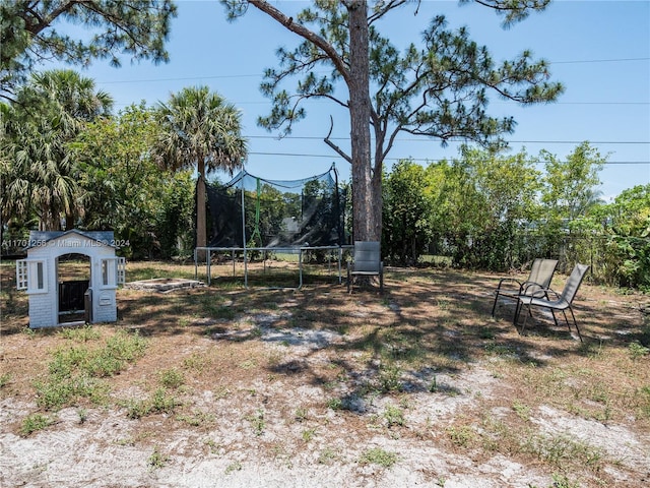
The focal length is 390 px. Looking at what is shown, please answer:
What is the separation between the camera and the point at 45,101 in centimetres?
636

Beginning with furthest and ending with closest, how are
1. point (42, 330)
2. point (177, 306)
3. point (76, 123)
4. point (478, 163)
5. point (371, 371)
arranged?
point (76, 123), point (478, 163), point (177, 306), point (42, 330), point (371, 371)

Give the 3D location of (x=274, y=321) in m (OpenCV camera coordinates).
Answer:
(-0.67, 1.03, 5.11)

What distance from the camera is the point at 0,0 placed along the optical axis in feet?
17.1

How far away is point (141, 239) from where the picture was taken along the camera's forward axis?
1581cm

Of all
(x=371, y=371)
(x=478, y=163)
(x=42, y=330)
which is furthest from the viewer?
(x=478, y=163)

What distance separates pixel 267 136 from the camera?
11.7 metres

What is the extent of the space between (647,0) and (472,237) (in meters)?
6.85

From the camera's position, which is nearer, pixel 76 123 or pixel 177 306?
pixel 177 306

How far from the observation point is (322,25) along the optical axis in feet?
34.6

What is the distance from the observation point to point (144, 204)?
48.7 ft

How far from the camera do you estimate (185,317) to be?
5.32 meters

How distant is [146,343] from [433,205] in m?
10.8

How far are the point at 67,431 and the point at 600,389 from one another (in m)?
3.75

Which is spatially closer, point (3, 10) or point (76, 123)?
point (3, 10)

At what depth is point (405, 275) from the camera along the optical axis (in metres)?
10.7

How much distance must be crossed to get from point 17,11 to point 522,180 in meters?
12.0

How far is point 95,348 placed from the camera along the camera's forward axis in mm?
3848

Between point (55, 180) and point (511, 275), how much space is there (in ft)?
49.4

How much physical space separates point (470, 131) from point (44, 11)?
9100 mm

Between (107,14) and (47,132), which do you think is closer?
(107,14)

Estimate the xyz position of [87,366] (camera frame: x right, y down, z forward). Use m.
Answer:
(-2.02, 1.04, 3.29)

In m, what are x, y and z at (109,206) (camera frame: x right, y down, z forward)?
(-8.09, -1.39, 14.45)
